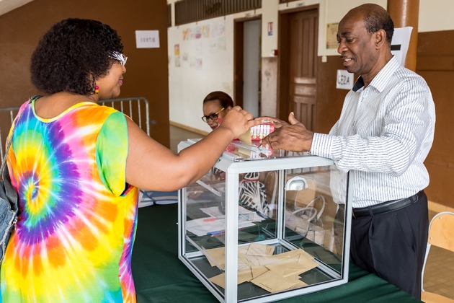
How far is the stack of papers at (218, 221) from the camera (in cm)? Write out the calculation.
Endpoints: (185, 228), (263, 218)
Physical size ≈ 25.2 cm
Apparent size = √((263 − 185)² + (228 − 218)²) = 79 px
Focal length ≈ 440 px
Distance from the camera = focal length × physical size ÷ apparent size = 440 × 25.2 ÷ 79 = 140.4 cm
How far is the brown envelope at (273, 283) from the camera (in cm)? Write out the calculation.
Endpoints: (250, 281), (295, 284)
Physical size ≈ 13.4 cm
Apparent size = √((295 − 250)² + (284 − 281)²) = 45 px
Distance from the camera = focal length × physical size ÷ apparent size = 440 × 13.4 ÷ 45 = 131.0 cm
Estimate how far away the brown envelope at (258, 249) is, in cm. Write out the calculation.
Endpoints: (247, 248), (274, 251)
Physical size ≈ 8.8 cm
Apparent size = √((274 − 247)² + (251 − 248)²) = 27 px
Distance from the camera = focal length × physical size ÷ apparent size = 440 × 8.8 ÷ 27 = 143.4 cm
